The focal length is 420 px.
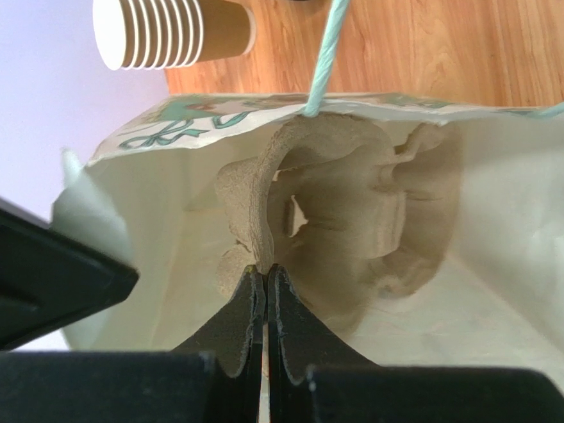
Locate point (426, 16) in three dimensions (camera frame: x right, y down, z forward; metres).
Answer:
(0.128, -0.173, 0.376)

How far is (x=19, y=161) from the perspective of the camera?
2.046 ft

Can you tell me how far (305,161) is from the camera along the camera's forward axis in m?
0.157

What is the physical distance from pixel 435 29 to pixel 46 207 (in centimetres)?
59.5

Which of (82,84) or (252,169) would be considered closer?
(252,169)

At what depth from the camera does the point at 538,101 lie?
1.062ft

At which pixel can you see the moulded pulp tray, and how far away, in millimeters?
[335,208], 176 millimeters

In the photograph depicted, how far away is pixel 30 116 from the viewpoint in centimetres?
63.6

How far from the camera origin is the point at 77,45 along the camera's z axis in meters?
0.685

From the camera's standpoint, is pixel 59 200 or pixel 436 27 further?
pixel 436 27

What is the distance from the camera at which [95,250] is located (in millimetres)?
147

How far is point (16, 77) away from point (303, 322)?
2.344ft

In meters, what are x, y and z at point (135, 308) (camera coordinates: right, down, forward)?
(-0.063, 0.042, 0.177)

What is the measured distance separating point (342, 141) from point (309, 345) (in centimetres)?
9.1

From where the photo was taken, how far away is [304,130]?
0.451 ft

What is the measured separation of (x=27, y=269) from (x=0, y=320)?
0.017 m

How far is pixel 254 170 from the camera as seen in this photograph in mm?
137

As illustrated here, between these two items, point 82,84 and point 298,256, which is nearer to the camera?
point 298,256
